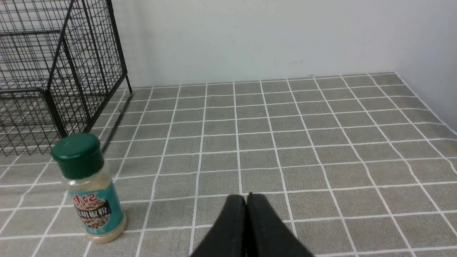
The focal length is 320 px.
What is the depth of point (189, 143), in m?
0.427
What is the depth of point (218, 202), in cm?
33.1
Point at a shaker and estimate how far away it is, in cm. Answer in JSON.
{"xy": [89, 187], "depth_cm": 26.6}
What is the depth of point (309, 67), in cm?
56.5
